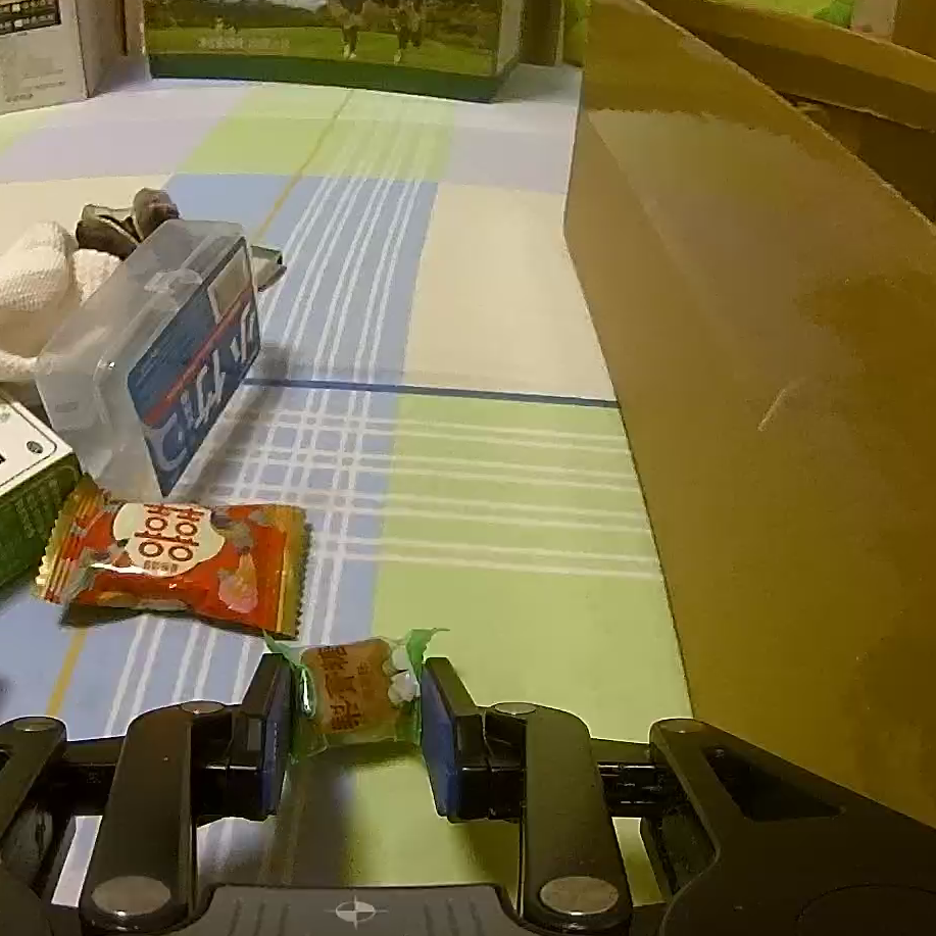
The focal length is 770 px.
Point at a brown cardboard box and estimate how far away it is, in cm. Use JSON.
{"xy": [903, 434], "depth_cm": 8.9}
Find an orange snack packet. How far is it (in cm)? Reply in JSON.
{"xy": [234, 562], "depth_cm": 19.5}
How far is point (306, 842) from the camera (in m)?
0.153
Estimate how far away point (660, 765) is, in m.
0.083
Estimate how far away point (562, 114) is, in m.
0.467
